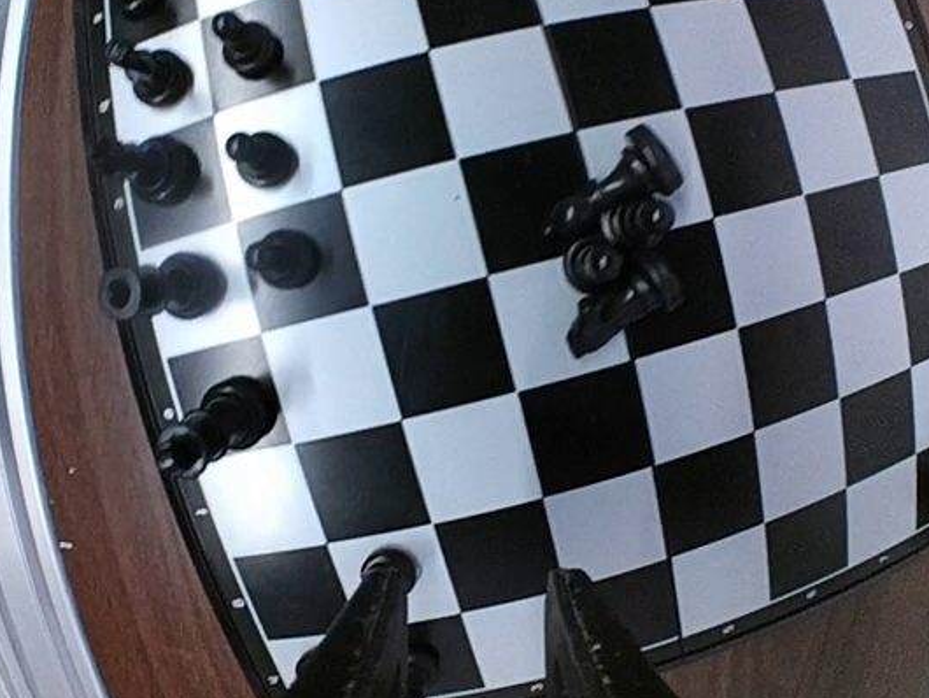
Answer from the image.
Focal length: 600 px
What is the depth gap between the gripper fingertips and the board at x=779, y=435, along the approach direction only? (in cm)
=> 6.2 centimetres
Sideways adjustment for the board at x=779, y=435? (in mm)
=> Right: 91 millimetres
